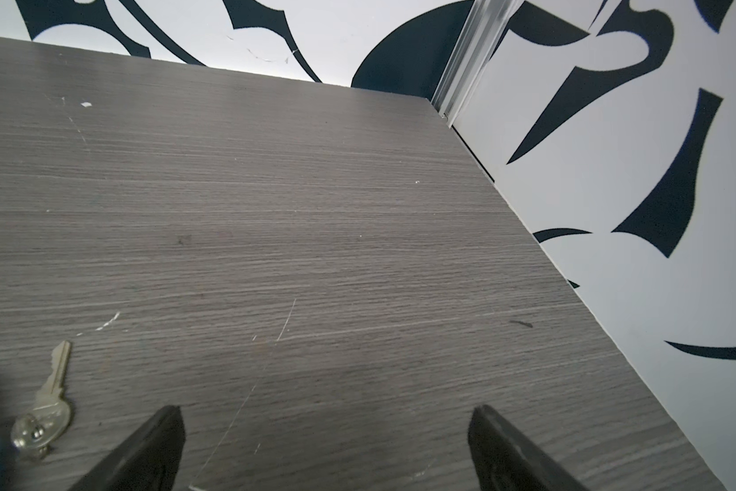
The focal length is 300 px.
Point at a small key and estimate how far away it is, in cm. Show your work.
Position in the image: (37, 426)
Opposite edges: (36, 393), (71, 411)
Apparent size = √((71 − 36)² + (411 − 393)²) = 39 px
True size ≈ 1.7 cm
Distance = focal length × true size / apparent size = 300 × 1.7 / 39 = 13.1 cm
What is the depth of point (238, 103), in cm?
32.3
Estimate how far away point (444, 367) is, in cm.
18.1
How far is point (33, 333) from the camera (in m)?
0.146
